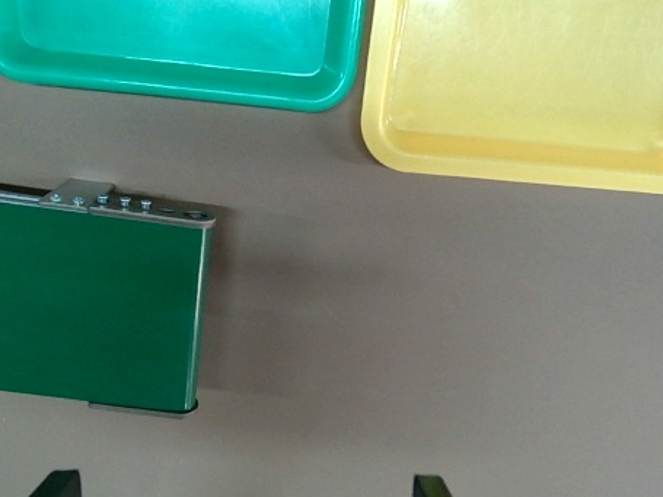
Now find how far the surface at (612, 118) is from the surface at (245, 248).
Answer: The segment joining the surface at (245, 248) and the surface at (612, 118) has a length of 291 millimeters.
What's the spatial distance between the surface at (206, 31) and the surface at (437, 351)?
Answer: As the crow flies, the surface at (206, 31) to the surface at (437, 351) is 317 millimeters.
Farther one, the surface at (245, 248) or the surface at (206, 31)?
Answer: Comparing the surface at (245, 248) with the surface at (206, 31), the object at greater depth is the surface at (245, 248).
